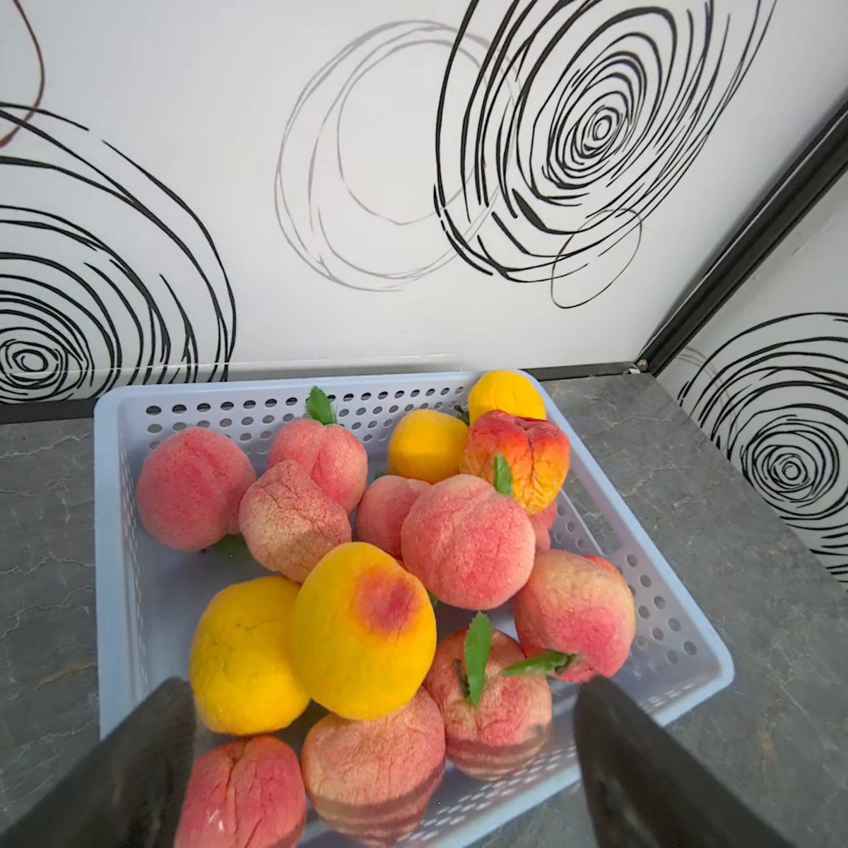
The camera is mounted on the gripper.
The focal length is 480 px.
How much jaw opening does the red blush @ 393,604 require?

About 2.9 centimeters.

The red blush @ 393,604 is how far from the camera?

About 21.1 centimeters.

